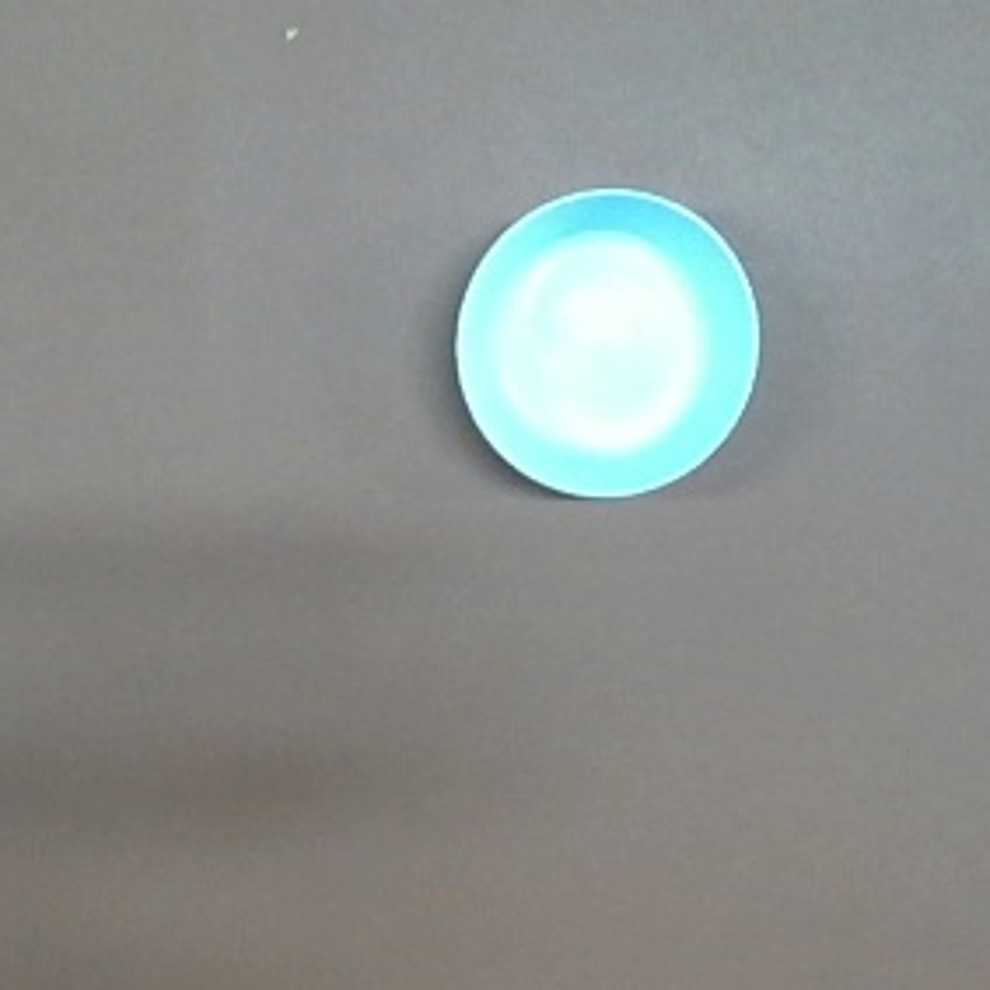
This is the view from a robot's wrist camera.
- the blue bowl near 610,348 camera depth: 57.2 cm
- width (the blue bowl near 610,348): 12.2 cm
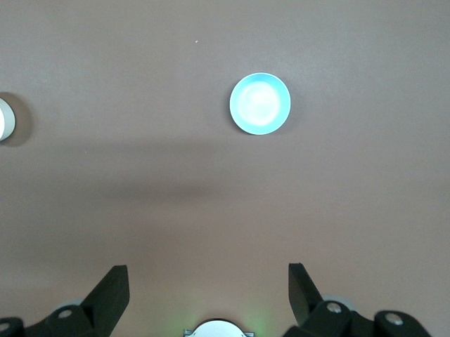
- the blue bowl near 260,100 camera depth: 56.8 cm
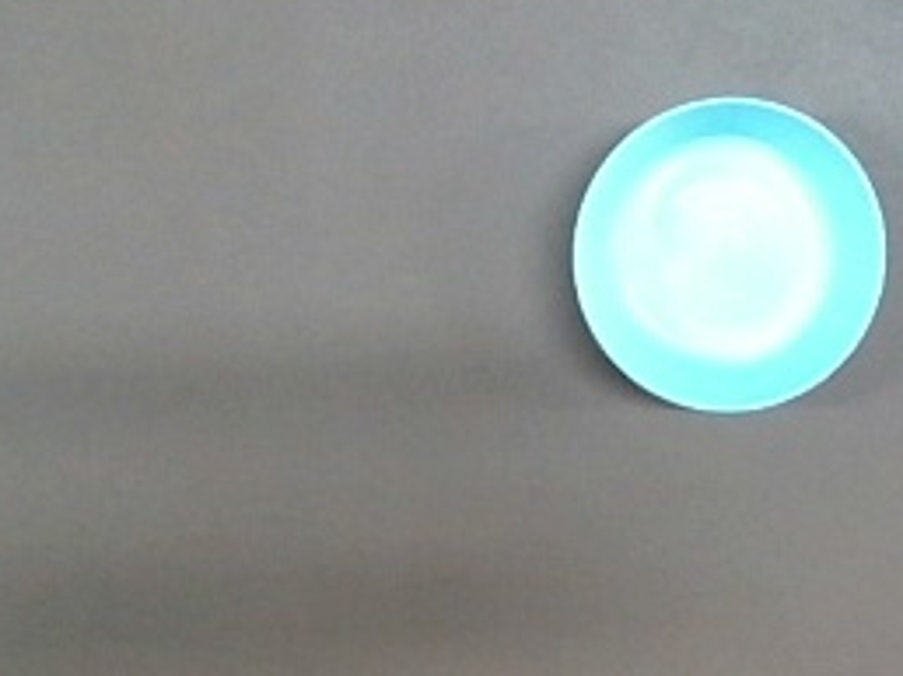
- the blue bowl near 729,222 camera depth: 55.0 cm
